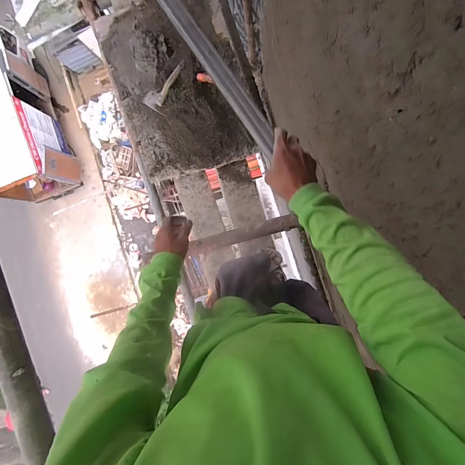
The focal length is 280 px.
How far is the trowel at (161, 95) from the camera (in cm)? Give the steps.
Edges: (182, 60), (161, 115)
Real size ≈ 26.7 cm
Size in pixels = sqrt((182 - 161)^2 + (115 - 60)^2) = 59 px
Distance from the camera = focal length * real size / size in pixels = 280 * 26.7 / 59 = 126.7 cm
